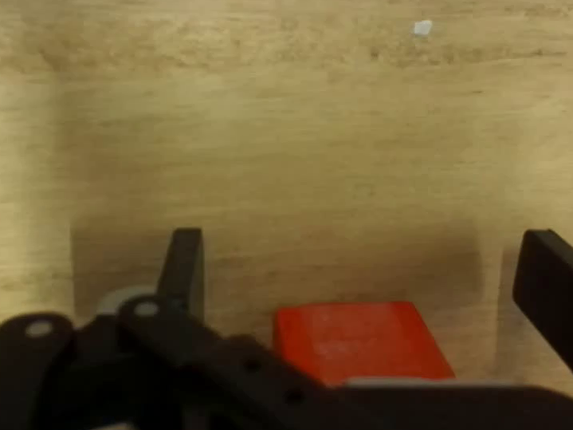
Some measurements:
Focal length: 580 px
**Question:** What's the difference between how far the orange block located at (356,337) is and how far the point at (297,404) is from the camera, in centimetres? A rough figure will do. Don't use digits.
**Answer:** seven centimetres

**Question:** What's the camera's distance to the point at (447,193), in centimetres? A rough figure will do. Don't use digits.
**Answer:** seventeen centimetres

